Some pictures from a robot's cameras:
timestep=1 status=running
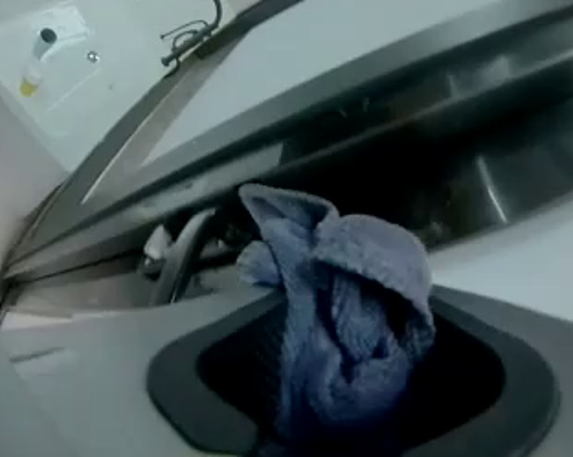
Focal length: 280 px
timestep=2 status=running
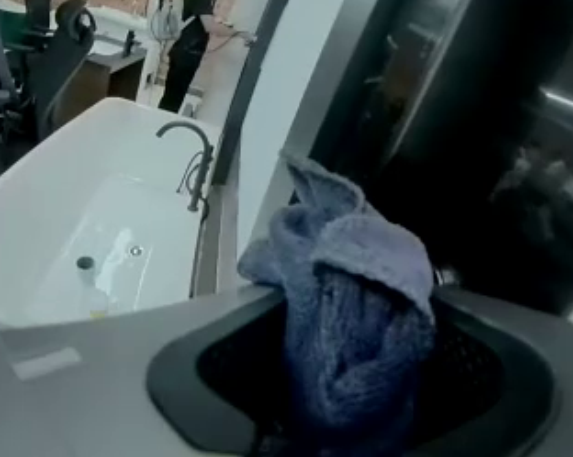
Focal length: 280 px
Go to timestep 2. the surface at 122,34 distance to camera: 254.1 cm
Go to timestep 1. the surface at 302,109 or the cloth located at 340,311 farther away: The surface at 302,109
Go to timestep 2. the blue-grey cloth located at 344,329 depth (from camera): 9.5 cm
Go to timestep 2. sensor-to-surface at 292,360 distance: 10.7 cm
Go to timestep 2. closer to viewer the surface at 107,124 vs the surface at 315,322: The surface at 315,322
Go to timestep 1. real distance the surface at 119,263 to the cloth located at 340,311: 36.7 cm
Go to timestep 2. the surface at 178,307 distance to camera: 9.4 cm
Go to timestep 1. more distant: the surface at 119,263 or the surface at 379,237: The surface at 119,263
